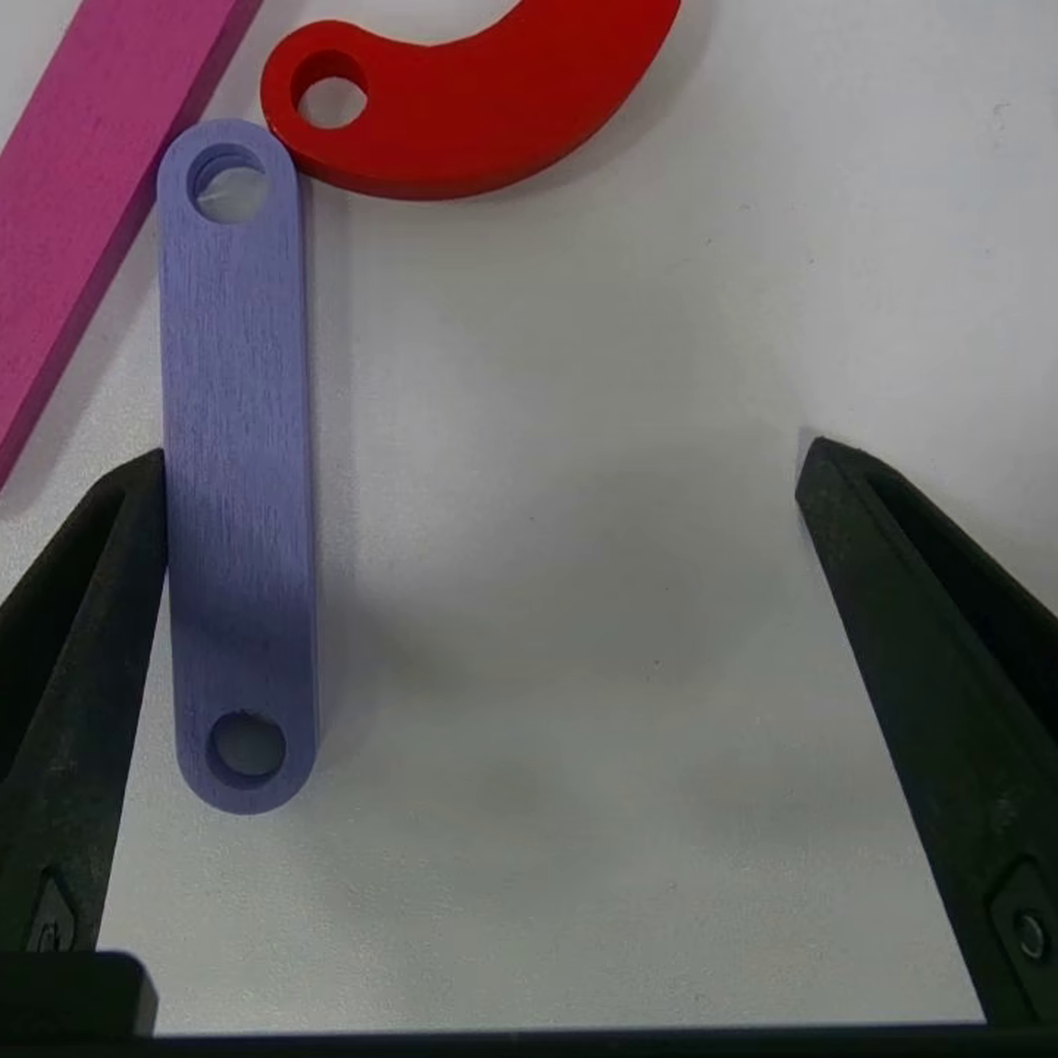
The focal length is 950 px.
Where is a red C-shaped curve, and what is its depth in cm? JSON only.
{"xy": [492, 100], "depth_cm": 11.0}
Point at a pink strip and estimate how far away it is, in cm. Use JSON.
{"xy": [41, 244], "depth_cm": 11.1}
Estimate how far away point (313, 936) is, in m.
0.12
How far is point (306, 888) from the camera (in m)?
0.12
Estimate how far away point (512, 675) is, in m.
0.12
